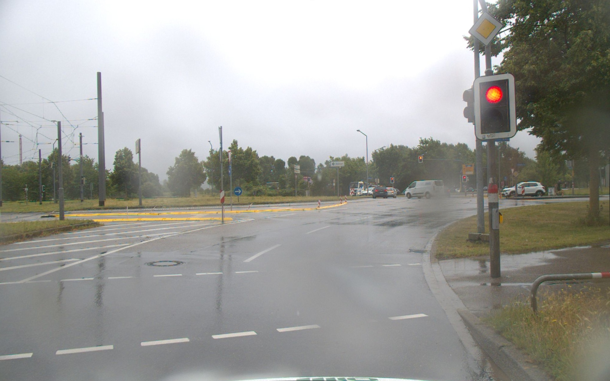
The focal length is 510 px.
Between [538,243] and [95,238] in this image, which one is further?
[95,238]

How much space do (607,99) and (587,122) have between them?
1.53m

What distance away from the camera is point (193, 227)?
59.4 ft

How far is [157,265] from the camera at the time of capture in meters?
9.81

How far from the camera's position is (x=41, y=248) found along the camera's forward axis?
40.2 feet

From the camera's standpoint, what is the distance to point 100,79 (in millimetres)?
34430

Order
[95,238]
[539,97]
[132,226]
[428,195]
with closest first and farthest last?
1. [95,238]
2. [539,97]
3. [132,226]
4. [428,195]

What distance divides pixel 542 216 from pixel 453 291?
15.8 metres

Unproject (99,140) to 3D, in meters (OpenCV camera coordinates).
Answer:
(-14.04, -2.98, 34.15)

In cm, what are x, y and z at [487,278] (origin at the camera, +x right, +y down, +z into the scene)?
(290, 142, 836)

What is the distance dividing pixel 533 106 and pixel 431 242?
17.6ft

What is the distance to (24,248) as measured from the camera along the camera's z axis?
39.6 feet

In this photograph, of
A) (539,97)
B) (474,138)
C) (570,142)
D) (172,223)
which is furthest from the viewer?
(570,142)

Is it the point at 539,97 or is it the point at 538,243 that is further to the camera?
the point at 539,97

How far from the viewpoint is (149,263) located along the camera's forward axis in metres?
9.88

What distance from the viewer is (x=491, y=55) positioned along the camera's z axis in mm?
8521

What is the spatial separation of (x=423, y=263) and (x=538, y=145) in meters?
18.1

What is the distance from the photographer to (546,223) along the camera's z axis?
59.9ft

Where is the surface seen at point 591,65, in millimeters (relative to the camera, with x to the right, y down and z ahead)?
(7884, -3253, 14388)

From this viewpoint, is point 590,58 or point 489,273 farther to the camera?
point 590,58

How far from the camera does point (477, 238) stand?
41.0 ft

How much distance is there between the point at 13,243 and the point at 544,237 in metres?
14.1

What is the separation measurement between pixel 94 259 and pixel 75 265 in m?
0.88
